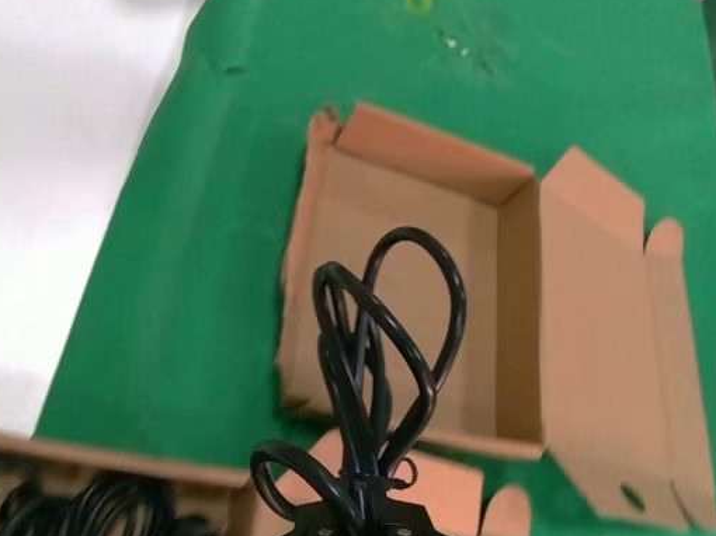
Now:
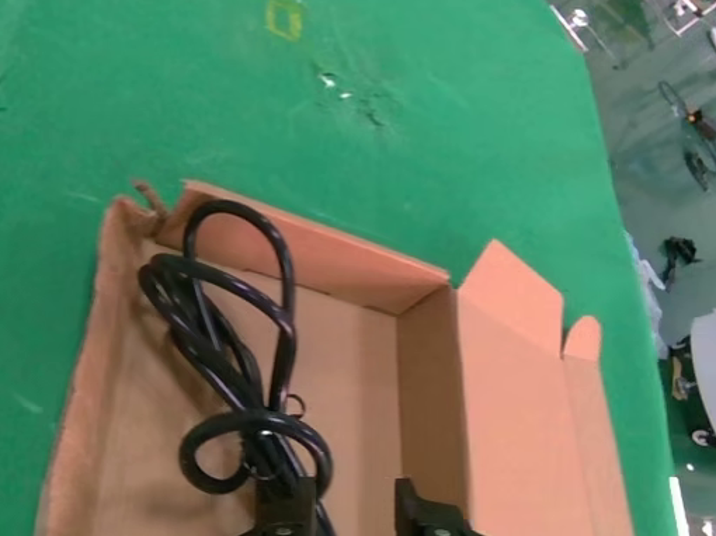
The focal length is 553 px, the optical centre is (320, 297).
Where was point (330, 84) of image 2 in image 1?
[452, 44]
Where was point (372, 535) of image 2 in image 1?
[474, 340]
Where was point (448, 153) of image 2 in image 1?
[550, 92]
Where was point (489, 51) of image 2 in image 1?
[596, 7]
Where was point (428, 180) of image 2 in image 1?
[531, 112]
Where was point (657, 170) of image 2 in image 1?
out of view
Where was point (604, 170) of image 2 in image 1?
[710, 104]
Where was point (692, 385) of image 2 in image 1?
out of view
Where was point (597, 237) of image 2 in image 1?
[694, 161]
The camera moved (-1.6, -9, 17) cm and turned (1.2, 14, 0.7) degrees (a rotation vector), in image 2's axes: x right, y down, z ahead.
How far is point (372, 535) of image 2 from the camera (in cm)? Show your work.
In image 1: (474, 340)
Lens distortion: small
With the camera's turn undone = (474, 340) rotated by (-1.2, -14, -0.7) degrees = (336, 349)
Disparity in y = 349 − 535 = -186 px
Pixels from centre = 349 − 297 = 52 px
Depth = (focal length × move down − pixels from centre × move ahead) / disparity = (553 × (-9) − 52 × 17) / (-186) = (-4977 − 884) / (-186) = -5861 / (-186) = 31.5 cm
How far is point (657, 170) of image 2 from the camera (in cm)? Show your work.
In image 1: out of view, so can't triangulate
Depth ≈ 267.2 cm
